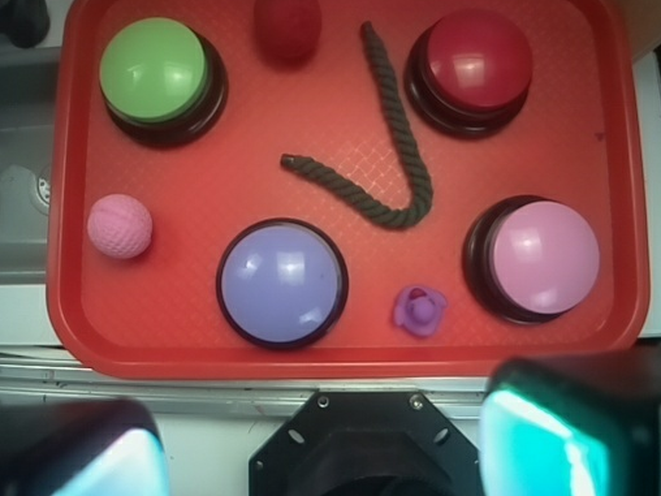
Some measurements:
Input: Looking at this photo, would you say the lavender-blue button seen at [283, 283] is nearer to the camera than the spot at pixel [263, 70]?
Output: yes
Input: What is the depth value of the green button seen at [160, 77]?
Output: 28.3cm
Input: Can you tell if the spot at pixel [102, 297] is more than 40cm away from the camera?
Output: no
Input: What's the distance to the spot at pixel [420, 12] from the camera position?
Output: 32.6cm
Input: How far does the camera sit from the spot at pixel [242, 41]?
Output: 32.0cm
